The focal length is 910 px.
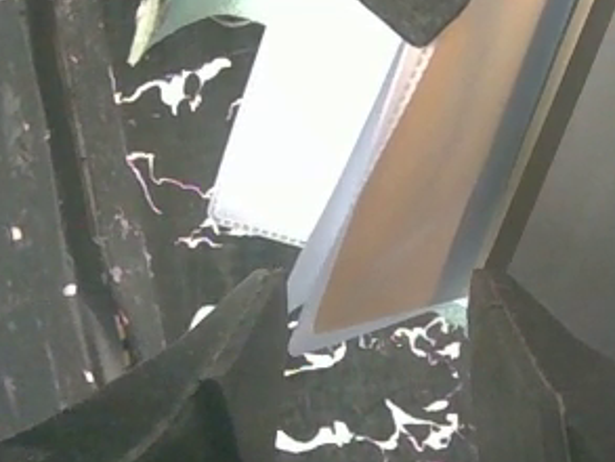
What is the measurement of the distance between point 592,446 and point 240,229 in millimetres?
172

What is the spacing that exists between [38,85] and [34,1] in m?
0.026

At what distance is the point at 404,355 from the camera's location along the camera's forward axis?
0.216m

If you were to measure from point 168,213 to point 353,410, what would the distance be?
7.6 cm

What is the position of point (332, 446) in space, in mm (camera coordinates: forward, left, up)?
(233, -7, -54)

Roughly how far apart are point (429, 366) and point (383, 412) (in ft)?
0.061

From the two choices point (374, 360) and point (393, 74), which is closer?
point (393, 74)

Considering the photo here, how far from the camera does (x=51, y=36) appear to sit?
0.282 meters

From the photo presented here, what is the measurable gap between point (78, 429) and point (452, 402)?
13.7 centimetres

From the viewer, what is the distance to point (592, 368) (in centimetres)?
9.6

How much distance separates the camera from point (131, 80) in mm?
259

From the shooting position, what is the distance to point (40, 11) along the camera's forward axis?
11.21 inches

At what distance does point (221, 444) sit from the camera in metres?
0.096

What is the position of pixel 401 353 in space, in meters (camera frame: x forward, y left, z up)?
(0.216, -0.023, -0.029)

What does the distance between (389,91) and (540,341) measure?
0.056 metres

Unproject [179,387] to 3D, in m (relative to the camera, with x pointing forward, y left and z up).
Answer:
(0.096, 0.013, -0.016)

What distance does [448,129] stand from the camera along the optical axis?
0.156 m

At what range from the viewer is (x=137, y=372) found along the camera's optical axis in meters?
0.101

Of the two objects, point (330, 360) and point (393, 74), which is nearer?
point (393, 74)

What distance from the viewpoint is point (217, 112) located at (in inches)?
9.50
